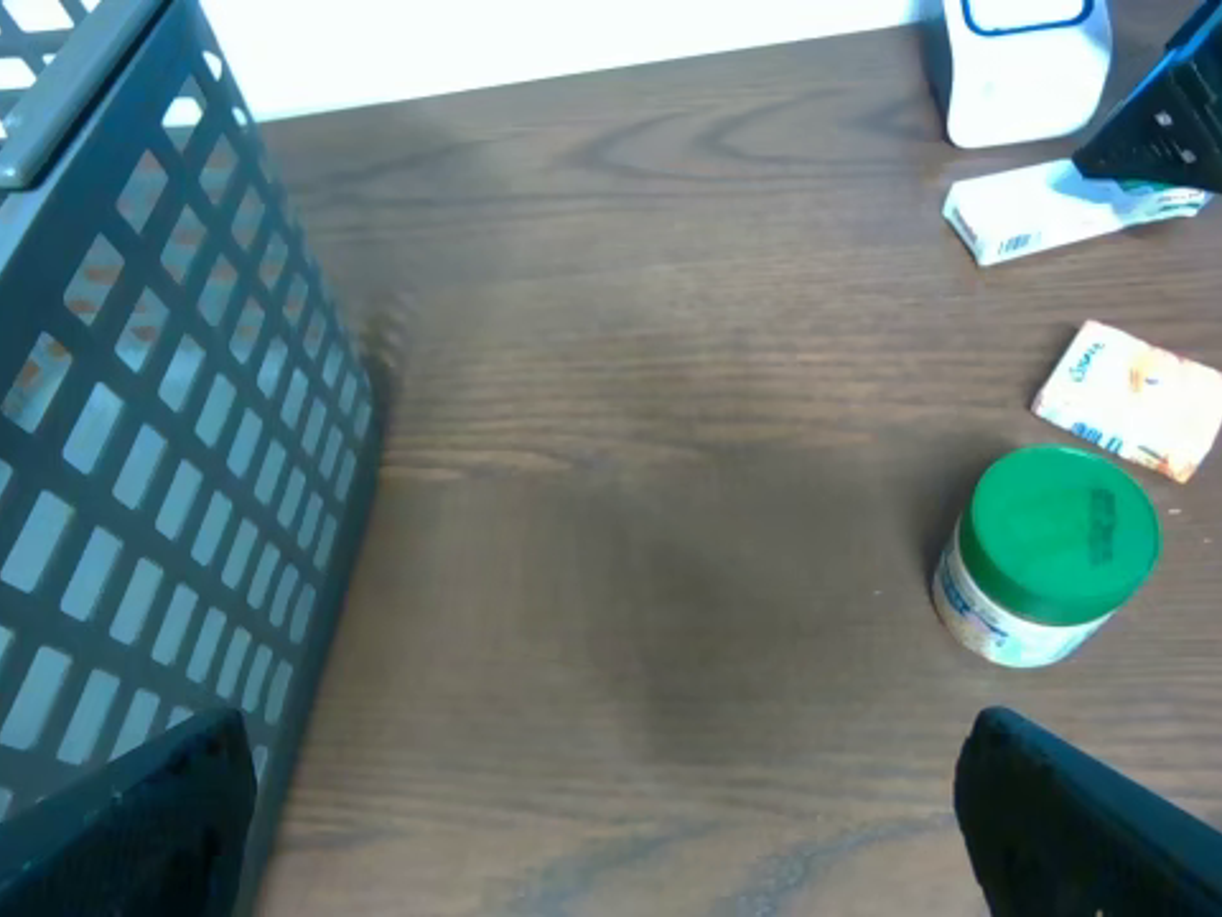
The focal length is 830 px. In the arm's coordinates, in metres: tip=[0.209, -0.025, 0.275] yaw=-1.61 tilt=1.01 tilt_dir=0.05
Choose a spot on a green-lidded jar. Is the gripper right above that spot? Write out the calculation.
Green-lidded jar: pixel (1047, 559)
Going straight down, the gripper lands at: (696, 904)
Offset right in the image ≈ 0.136 m
Offset up in the image ≈ 0.104 m
Image right, in the arm's axes = (cos(yaw), sin(yaw)) = (cos(-1.61), sin(-1.61)) = (-0.039, -0.999)
Image up, in the arm's axes = (-sin(yaw), cos(yaw)) = (0.999, -0.039)
Move = offset right * image right + offset up * image up = 0.136 * (-0.039, -0.999) + 0.104 * (0.999, -0.039) = (0.099, -0.140) m
Target = tip + move = (0.209, -0.025) + (0.099, -0.140) = (0.308, -0.165) m
Distance to move = sqrt(0.099^2 + (-0.140)^2) = 0.171 m
Lined up (within 0.02 m)? 0.171 >= 0.02, so no
